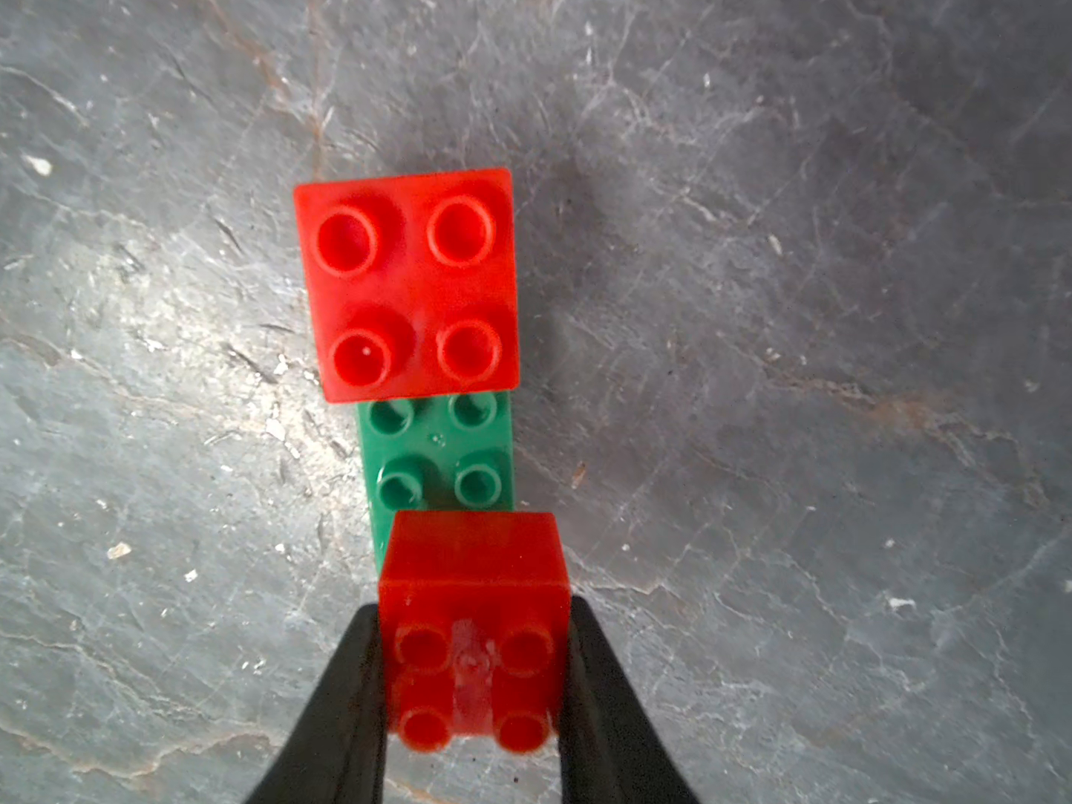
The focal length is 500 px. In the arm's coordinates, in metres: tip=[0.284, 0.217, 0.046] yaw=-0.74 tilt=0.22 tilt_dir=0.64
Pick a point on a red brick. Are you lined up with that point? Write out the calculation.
Red brick: at (470, 560)
Spot straight below the gripper: (470, 648)
Gap right in the picture ≈ -0.001 m
Gap up in the picture ≈ 0.020 m
Picture right, in the arm's axes = (cos(yaw), sin(yaw)) = (cos(-0.74), sin(-0.74)) = (0.738, -0.674)
Picture up, in the arm's axes = (-sin(yaw), cos(yaw)) = (0.674, 0.738)
Move = gap right × picture right + gap up × picture up = -0.001 × (0.738, -0.674) + 0.020 × (0.674, 0.738) = (0.013, 0.015) m
Target = tip + move = (0.284, 0.217) + (0.013, 0.015) = (0.297, 0.232) m
Length of the move = √(0.013² + 0.015²) = 0.01985 m
Lined up (within 0.02 m)? 0.01985 < 0.02, so yes
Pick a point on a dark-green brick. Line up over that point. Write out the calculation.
Dark-green brick: at (436, 455)
Spot straight below the gripper: (470, 648)
Gap right in the picture ≈ -0.006 m
Gap up in the picture ≈ 0.031 m
Picture right, in the arm's axes = (cos(yaw), sin(yaw)) = (cos(-0.74), sin(-0.74)) = (0.738, -0.674)
Picture up, in the arm's axes = (-sin(yaw), cos(yaw)) = (0.674, 0.738)
Move = gap right × picture right + gap up × picture up = -0.006 × (0.738, -0.674) + 0.031 × (0.674, 0.738) = (0.016, 0.027) m
Target = tip + move = (0.284, 0.217) + (0.016, 0.027) = (0.300, 0.244) m
Length of the move = √(0.016² + 0.027²) = 0.031 m
Lined up before moving (within 0.02 m)? 0.031 ≥ 0.02, so no
